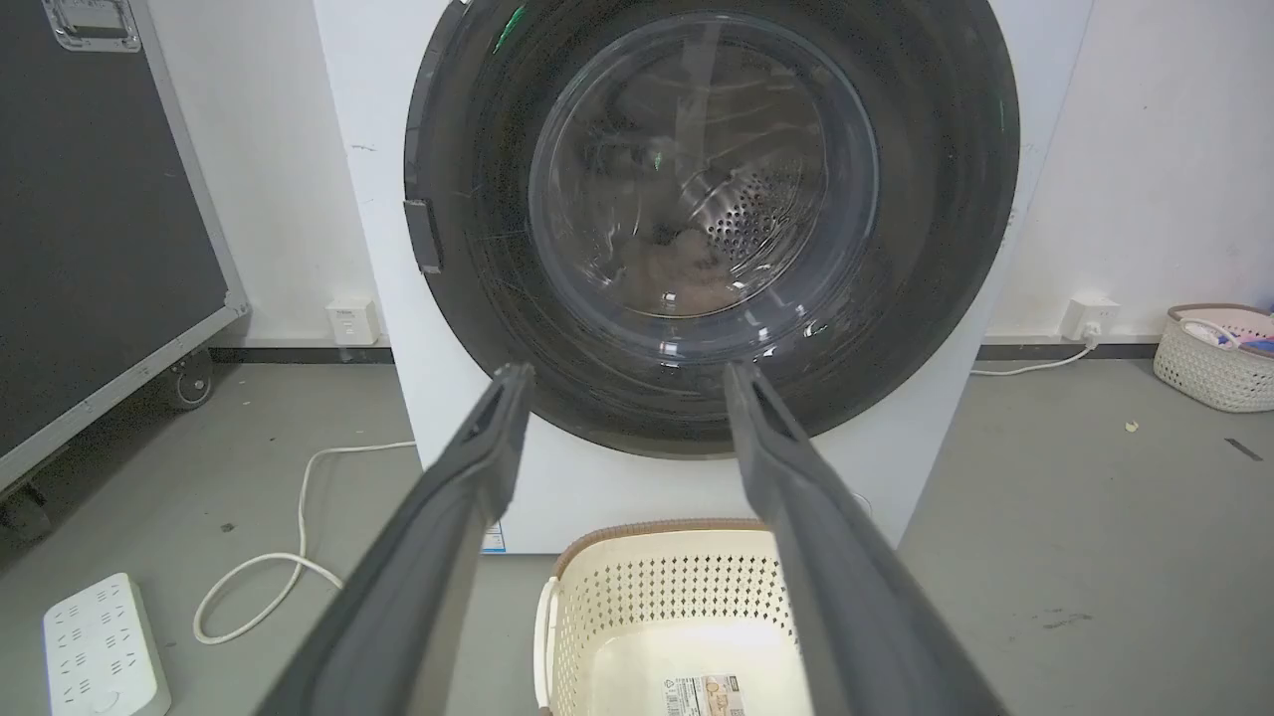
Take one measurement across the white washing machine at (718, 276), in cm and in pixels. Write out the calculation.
Real size ≈ 59.8 cm
Edge pixels: (375, 276), (1003, 276)
Apparent size = 1003 − 375 = 628 px
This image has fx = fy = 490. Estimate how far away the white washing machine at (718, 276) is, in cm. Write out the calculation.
Depth = focal length × real size / apparent size = 490 × 59.8 / 628 = 46.7 cm
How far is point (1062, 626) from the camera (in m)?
0.585
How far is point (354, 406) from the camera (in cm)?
100.8
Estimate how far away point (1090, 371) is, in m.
1.095
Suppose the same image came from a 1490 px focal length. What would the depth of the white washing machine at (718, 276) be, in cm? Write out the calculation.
Depth = focal length × real size / apparent size = 1490 × 59.8 / 628 = 141.9 cm
